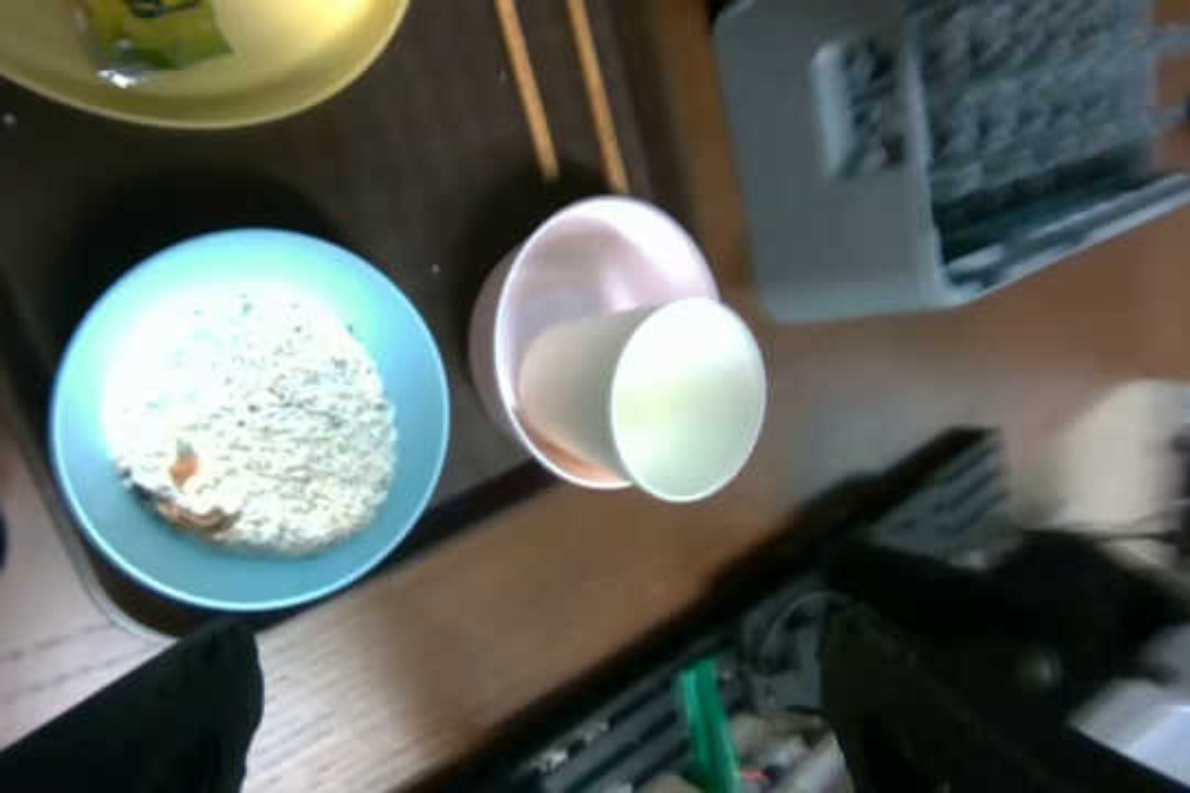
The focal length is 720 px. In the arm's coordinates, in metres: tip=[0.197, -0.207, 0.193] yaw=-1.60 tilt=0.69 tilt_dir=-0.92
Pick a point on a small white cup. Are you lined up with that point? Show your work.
Small white cup: pixel (596, 395)
Going straight down, the gripper lands at: (248, 470)
Error right in the image ≈ 0.105 m
Error up in the image ≈ 0.027 m
Image right, in the arm's axes = (cos(yaw), sin(yaw)) = (cos(-1.60), sin(-1.60)) = (-0.029, -1.000)
Image up, in the arm's axes = (-sin(yaw), cos(yaw)) = (1.000, -0.029)
Move = error right × image right + error up × image up = 0.105 × (-0.029, -1.000) + 0.027 × (1.000, -0.029) = (0.024, -0.106) m
New position = tip + move = (0.197, -0.207) + (0.024, -0.106) = (0.221, -0.313) m
Distance to move = √(0.024² + (-0.106)²) = 0.109 m
Lined up (within 0.02 m)? 0.109 ≥ 0.02, so no
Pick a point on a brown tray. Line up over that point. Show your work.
Brown tray: pixel (393, 172)
Going straight down, the gripper lands at: (248, 470)
Error right in the image ≈ 0.059 m
Error up in the image ≈ 0.115 m
Image right, in the arm's axes = (cos(yaw), sin(yaw)) = (cos(-1.60), sin(-1.60)) = (-0.029, -1.000)
Image up, in the arm's axes = (-sin(yaw), cos(yaw)) = (1.000, -0.029)
Move = error right × image right + error up × image up = 0.059 × (-0.029, -1.000) + 0.115 × (1.000, -0.029) = (0.113, -0.062) m
New position = tip + move = (0.197, -0.207) + (0.113, -0.062) = (0.310, -0.269) m
Distance to move = √(0.113² + (-0.062)²) = 0.129 m
Lined up already (within 0.02 m)? 0.129 ≥ 0.02, so no
